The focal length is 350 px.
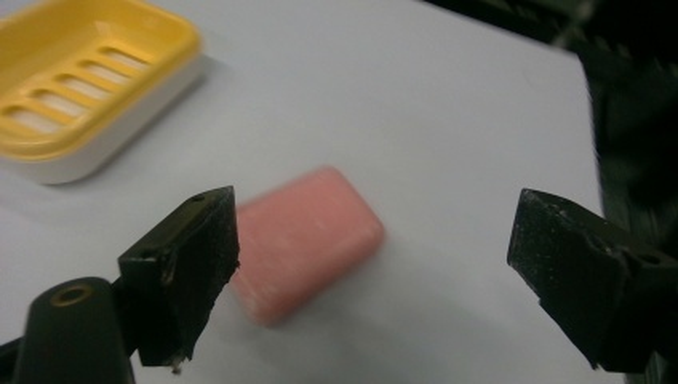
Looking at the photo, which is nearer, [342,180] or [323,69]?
[342,180]

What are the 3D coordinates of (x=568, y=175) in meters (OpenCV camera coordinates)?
(0.176, -0.013, 0.264)

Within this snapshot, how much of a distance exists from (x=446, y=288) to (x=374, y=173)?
3.30 inches

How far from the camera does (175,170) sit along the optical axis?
20.4 centimetres

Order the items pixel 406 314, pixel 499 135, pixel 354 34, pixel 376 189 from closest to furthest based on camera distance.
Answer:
pixel 406 314
pixel 376 189
pixel 499 135
pixel 354 34

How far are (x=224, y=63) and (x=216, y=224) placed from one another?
0.725 ft

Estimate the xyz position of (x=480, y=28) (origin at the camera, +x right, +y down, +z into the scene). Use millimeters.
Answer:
(153, -176, 371)

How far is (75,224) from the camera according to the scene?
0.176m

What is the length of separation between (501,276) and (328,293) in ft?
0.340

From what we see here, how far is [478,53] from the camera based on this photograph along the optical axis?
1.115ft

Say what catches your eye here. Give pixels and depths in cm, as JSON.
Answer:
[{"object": "dish", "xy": [80, 88], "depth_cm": 21.1}]

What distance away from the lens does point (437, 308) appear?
0.186m

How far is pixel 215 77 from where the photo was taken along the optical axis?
0.254 meters

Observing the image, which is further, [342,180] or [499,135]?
[499,135]

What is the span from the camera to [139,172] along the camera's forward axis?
200 millimetres

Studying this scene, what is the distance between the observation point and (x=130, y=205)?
18.7cm

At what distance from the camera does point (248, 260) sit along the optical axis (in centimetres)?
15.1

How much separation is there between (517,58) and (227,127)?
0.295 m
